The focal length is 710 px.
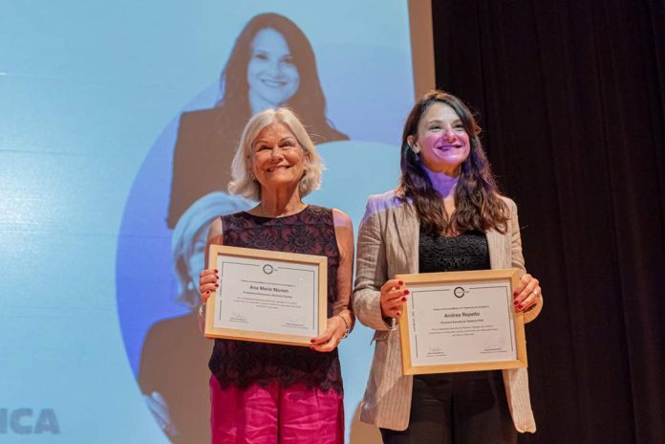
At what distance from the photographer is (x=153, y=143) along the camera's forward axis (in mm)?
3303

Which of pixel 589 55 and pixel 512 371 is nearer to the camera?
pixel 512 371

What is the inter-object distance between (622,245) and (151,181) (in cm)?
248

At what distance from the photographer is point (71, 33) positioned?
3.33 m

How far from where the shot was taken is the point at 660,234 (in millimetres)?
3861

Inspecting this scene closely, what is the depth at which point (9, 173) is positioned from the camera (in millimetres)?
3211

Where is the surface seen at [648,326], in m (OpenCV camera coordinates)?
(1.66, 0.55, 3.72)

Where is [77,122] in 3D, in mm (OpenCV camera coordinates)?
(-1175, -456, 3264)

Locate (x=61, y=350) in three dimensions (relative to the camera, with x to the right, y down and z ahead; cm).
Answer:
(-117, 56, 307)

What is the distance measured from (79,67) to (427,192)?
1.97 metres

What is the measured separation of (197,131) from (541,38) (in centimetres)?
200

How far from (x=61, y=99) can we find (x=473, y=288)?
2233mm

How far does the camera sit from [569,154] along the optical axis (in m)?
3.89

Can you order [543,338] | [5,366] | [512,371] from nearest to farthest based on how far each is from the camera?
[512,371]
[5,366]
[543,338]

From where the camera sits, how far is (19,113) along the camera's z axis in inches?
128

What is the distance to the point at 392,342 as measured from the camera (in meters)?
2.03

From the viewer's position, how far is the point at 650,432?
3.63 m

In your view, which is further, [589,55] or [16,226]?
[589,55]

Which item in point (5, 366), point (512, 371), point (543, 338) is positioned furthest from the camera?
point (543, 338)

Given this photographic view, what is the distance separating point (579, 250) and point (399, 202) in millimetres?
2031

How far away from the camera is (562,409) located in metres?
3.67

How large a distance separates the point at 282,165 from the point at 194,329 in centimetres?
124

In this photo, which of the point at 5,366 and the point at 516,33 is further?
the point at 516,33
